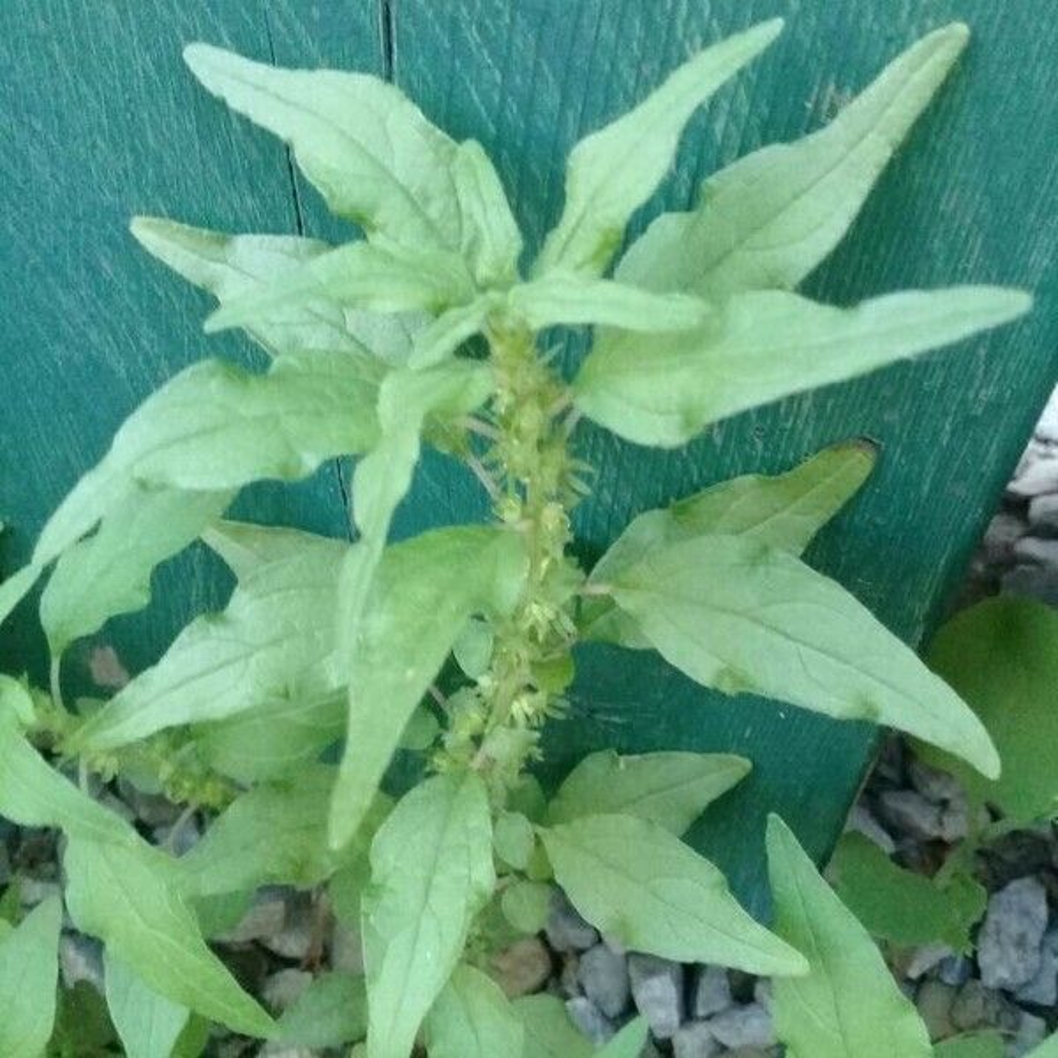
Q: In the real world, how wide is the gray gravel stone seen at (x=1013, y=935)?
[A] 26 mm [B] 15 mm
A: [B] 15 mm
Q: Find the bigger object: the gray gravel stone seen at (x=1013, y=935) or the leaf seen at (x=767, y=357).
[A] the leaf [B] the gray gravel stone
A: [A] the leaf
Q: the leaf seen at (x=767, y=357) vs the gray gravel stone seen at (x=1013, y=935), which is further away
[A] the leaf [B] the gray gravel stone
A: [B] the gray gravel stone
